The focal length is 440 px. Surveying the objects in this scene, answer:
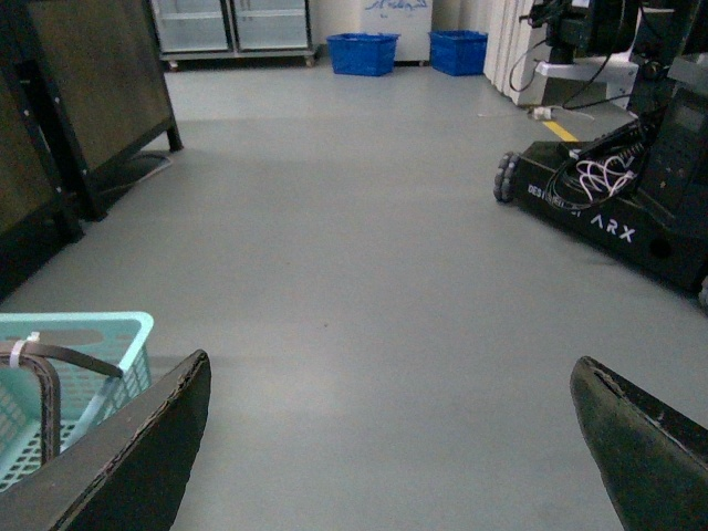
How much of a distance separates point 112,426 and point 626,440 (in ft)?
0.30

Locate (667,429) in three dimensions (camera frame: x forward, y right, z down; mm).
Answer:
(73, 53, 27)

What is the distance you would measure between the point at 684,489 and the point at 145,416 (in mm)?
89

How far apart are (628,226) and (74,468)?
1.18 metres

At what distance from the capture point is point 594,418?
9.0cm

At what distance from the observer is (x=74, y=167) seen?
125.3 cm

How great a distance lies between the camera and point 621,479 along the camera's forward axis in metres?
0.08

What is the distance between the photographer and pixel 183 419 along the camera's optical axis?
8.4 centimetres

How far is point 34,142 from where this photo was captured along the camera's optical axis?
110.2 cm

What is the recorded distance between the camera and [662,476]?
2.91 inches

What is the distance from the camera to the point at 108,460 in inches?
2.59

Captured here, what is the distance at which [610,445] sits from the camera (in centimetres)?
8.6

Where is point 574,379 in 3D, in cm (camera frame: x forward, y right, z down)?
(9.9, 5.0, 2.5)

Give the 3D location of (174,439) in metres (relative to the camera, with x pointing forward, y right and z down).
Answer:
(0.081, -0.033, 0.031)

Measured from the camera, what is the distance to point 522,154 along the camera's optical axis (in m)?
1.28
